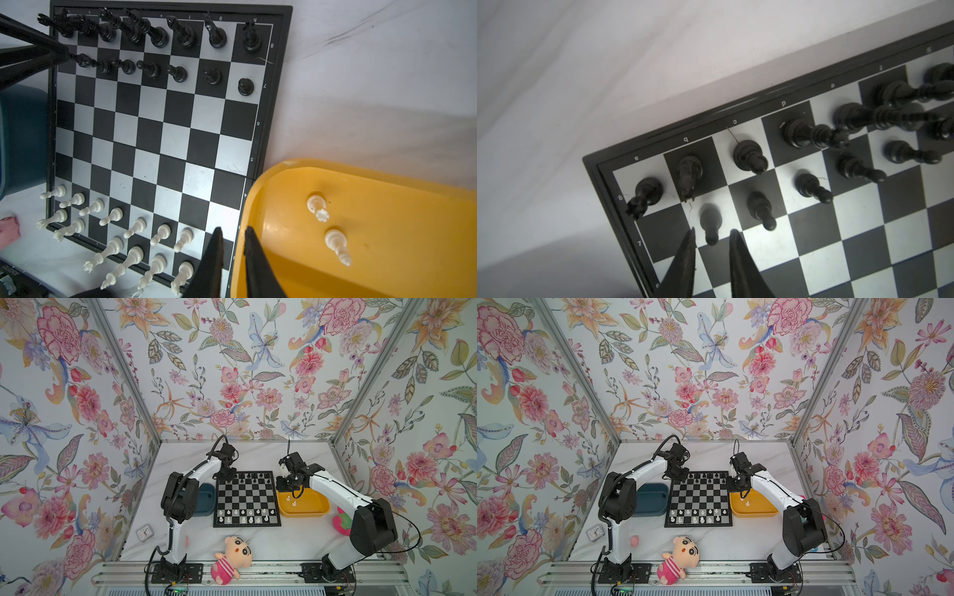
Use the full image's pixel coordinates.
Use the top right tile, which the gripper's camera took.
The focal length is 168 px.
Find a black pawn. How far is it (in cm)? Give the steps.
Position in the image: (710, 219)
Endpoints: (700, 224), (722, 224)
Apparent size = 722 - 700 = 22 px
Actual size ≈ 1.6 cm
Distance from the camera = focal length * actual size / apparent size = 168 * 1.6 / 22 = 12.2 cm
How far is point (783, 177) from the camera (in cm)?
12.1
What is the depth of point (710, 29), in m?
0.125
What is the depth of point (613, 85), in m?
0.127
